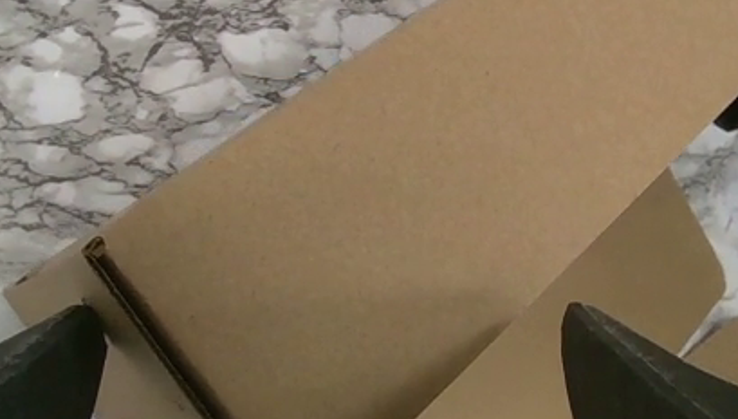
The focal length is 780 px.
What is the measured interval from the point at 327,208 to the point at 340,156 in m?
0.010

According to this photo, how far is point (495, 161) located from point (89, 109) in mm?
202

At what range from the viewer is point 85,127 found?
0.999ft

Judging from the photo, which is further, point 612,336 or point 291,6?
point 291,6

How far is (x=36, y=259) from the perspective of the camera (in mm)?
291

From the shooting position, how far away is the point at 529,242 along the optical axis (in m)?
0.158

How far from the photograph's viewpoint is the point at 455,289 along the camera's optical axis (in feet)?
0.491

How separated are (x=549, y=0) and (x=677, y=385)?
3.90 inches

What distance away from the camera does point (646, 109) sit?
180mm

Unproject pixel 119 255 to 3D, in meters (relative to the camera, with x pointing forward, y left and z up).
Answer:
(0.123, 0.039, -0.007)

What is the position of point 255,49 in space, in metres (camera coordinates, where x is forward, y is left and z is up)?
(0.341, 0.049, 0.069)

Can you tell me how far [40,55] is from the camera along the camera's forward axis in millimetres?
300

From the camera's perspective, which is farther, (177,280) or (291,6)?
(291,6)

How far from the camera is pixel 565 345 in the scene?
0.490ft

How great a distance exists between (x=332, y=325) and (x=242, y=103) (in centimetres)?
21.4

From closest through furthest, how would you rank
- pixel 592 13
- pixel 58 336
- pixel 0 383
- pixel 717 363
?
1. pixel 0 383
2. pixel 58 336
3. pixel 592 13
4. pixel 717 363

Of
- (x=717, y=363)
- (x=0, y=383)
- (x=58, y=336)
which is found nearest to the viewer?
(x=0, y=383)

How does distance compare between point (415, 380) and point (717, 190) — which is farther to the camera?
point (717, 190)

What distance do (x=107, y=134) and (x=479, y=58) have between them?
194 mm

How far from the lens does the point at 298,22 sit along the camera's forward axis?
353 mm

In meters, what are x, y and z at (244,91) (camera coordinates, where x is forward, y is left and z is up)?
(0.337, 0.053, 0.051)

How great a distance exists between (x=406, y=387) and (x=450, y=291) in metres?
0.020

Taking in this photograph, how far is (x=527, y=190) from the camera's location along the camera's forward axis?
0.160m
